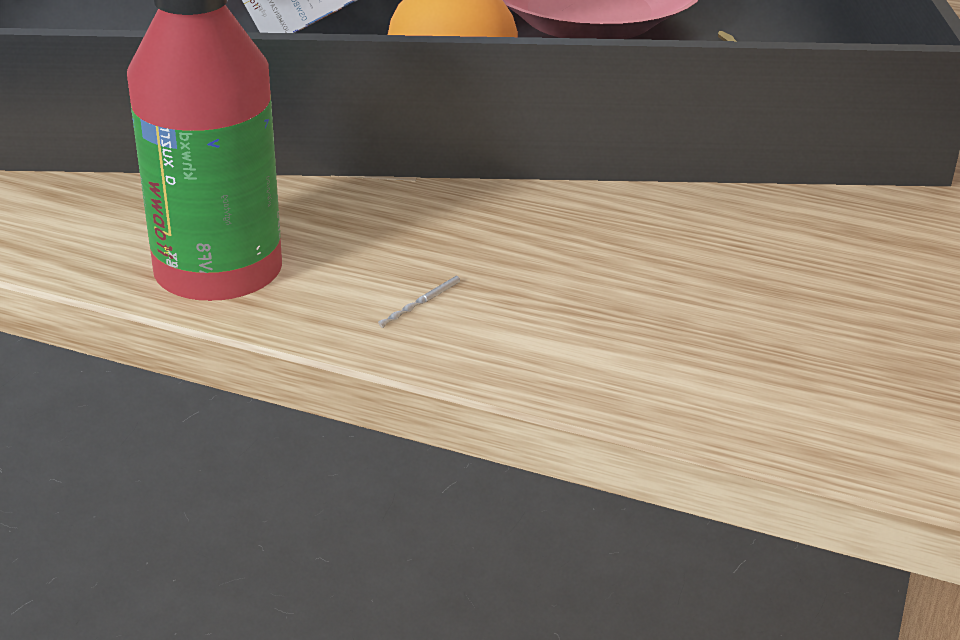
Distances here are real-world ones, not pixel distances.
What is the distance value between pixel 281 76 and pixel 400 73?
59mm

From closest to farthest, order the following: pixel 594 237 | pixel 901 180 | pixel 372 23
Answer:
pixel 594 237 → pixel 901 180 → pixel 372 23

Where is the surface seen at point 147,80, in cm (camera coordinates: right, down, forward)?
(-13.7, -9.8, 58.1)

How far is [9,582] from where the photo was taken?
1.381 meters

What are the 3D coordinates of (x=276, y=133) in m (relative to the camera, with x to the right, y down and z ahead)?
(-0.103, -0.094, 0.715)

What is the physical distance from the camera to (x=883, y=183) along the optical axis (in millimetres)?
732

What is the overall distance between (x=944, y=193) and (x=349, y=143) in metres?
0.306

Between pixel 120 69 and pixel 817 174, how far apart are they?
1.166ft

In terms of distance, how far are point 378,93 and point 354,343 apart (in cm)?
15.4

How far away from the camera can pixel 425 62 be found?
693 mm

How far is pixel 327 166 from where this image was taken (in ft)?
2.382

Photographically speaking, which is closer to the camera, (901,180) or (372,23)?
(901,180)

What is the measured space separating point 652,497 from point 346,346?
14.5cm

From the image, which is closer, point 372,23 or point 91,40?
point 91,40

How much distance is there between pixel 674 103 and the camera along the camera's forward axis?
0.706 m

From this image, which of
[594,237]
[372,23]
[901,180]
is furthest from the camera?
[372,23]

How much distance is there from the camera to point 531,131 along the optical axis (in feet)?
2.345

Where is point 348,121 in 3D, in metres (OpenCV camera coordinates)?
(-0.066, -0.100, 0.711)

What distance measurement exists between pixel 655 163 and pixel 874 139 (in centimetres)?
11.1

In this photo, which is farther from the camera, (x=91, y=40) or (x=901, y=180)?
(x=901, y=180)

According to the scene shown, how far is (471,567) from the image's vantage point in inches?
55.56

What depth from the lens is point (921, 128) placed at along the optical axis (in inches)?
28.13

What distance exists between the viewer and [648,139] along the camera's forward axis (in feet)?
2.354
